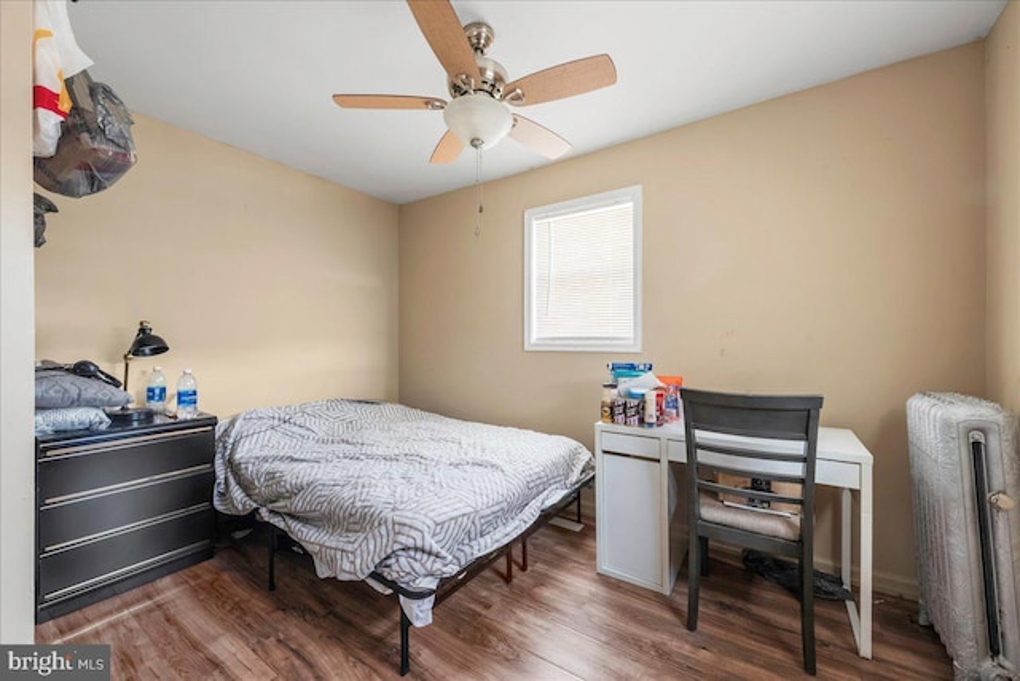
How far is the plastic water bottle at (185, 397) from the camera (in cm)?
243.0
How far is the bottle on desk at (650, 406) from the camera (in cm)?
206.1
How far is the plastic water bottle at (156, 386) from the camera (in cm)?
241.8
